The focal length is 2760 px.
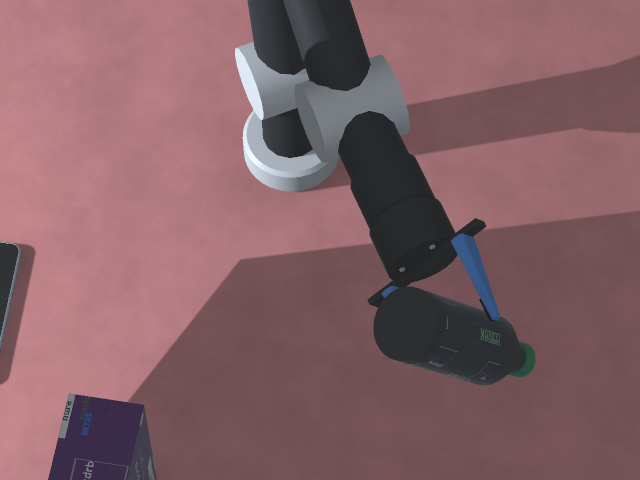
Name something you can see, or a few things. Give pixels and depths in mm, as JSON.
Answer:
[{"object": "bottle", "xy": [449, 337], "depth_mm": 2216}]

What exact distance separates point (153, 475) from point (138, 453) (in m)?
0.112

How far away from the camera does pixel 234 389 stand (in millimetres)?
2612

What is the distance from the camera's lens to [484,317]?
227.0cm

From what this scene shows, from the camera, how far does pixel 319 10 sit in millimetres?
2352

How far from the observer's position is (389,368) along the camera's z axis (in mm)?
2620

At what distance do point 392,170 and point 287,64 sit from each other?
0.857 feet

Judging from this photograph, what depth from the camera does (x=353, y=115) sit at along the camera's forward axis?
7.771 ft

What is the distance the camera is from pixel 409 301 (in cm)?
221.9

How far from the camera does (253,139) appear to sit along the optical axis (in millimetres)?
2705

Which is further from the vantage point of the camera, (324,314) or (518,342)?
(324,314)

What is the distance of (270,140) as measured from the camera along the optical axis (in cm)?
268.1

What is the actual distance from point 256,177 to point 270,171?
3.2 cm

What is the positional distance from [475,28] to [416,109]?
0.114m

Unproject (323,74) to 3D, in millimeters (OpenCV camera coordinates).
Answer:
(3, -142, 2371)

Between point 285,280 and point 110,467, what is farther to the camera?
point 285,280

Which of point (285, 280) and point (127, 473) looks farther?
point (285, 280)

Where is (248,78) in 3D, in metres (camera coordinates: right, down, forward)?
(-0.067, -0.152, 2.592)
